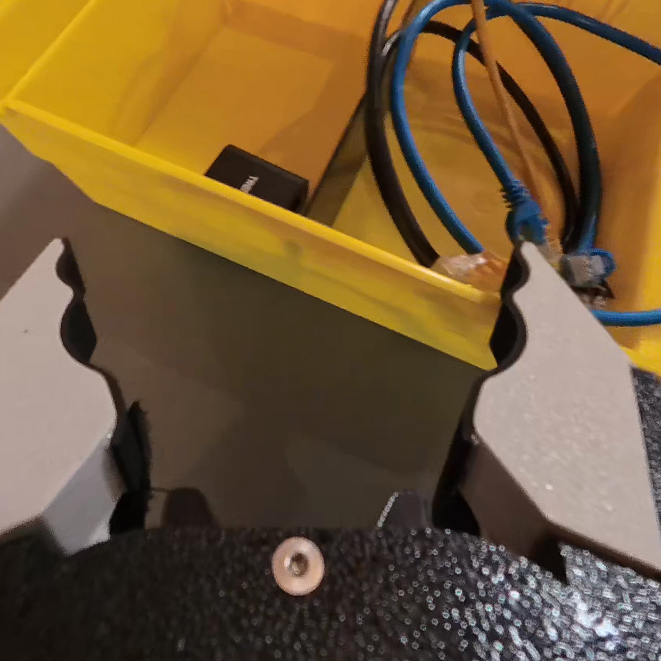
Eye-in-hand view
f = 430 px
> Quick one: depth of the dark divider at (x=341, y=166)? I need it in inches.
In this image, the depth of the dark divider at (x=341, y=166) is roughly 9.7 in.
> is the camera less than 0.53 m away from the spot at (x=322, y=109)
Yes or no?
yes
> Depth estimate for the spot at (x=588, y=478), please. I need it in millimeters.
In this image, the depth of the spot at (x=588, y=478) is roughly 70 mm.
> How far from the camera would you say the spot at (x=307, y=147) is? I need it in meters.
The z-distance from the camera to the spot at (x=307, y=147) is 0.249 m.
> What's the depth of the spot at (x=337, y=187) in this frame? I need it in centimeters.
The spot at (x=337, y=187) has a depth from the camera of 24.4 cm.
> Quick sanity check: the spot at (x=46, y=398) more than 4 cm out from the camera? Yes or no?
yes
